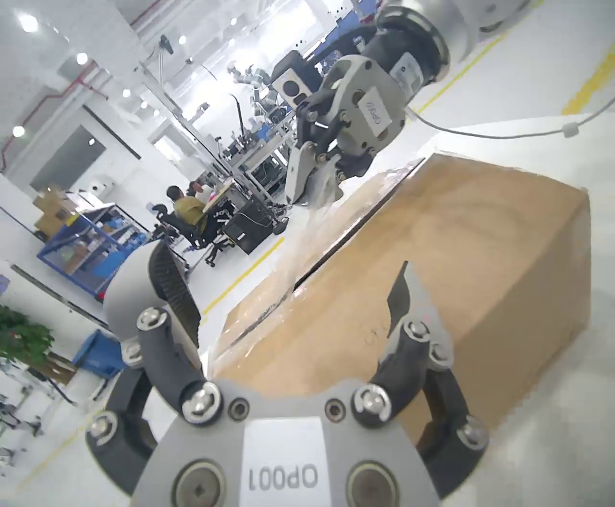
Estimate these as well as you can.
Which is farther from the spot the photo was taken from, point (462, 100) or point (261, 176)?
Of point (462, 100) and point (261, 176), the one with the larger depth is point (261, 176).
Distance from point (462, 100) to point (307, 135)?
A string stretched from point (307, 135) to point (462, 100) would measure 2.70m.
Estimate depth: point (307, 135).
The depth at point (307, 135) is 0.19m.
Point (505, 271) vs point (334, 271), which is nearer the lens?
Out of point (505, 271) and point (334, 271), closest to the camera is point (505, 271).
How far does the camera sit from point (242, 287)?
The depth at point (242, 287) is 2.32m.
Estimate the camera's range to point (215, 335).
Along the camera's viewing axis, point (215, 335) is 2.03m out.
